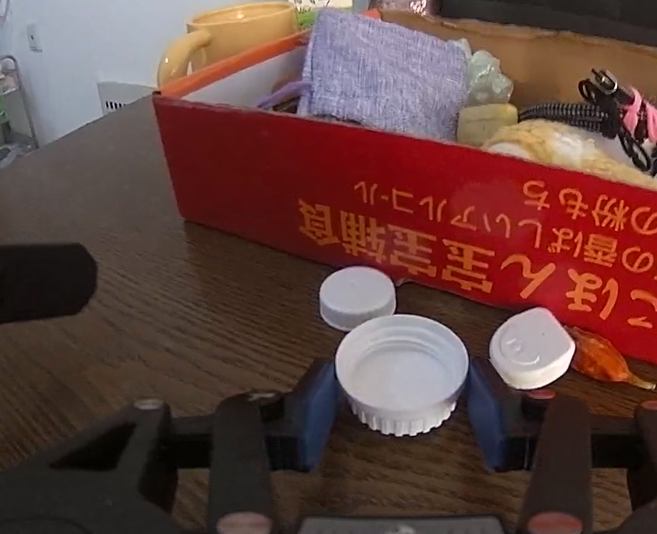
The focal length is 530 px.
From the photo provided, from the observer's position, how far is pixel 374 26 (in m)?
0.303

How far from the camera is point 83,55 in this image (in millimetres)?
1198

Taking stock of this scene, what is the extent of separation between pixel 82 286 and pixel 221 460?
0.251 ft

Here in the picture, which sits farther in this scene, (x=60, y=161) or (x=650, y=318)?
(x=60, y=161)

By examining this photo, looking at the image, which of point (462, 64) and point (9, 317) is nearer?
point (9, 317)

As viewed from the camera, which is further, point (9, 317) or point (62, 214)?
point (62, 214)

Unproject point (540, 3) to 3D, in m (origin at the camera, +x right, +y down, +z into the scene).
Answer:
(0.204, -0.263, 0.448)

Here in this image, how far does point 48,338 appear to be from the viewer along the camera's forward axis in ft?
0.703

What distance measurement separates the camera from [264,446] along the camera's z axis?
0.079 meters

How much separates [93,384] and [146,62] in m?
1.042

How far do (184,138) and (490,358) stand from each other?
0.167m

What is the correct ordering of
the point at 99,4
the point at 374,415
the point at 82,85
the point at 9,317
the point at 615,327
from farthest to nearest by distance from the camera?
the point at 82,85 → the point at 99,4 → the point at 615,327 → the point at 374,415 → the point at 9,317

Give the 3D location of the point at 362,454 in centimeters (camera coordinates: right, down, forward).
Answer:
(0.9, 5.8, 15.6)

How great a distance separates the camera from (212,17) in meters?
0.434

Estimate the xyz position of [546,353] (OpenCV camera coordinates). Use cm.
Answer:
(7.1, 2.9, 16.3)

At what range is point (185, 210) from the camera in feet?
0.908

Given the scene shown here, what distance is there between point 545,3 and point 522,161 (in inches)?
15.79

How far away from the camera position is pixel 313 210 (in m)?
0.217

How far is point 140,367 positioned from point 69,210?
0.165 meters

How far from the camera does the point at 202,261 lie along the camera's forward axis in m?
0.251

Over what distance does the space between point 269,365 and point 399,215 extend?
7.3cm

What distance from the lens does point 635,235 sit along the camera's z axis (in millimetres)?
143

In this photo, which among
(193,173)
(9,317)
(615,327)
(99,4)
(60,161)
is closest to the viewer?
(9,317)
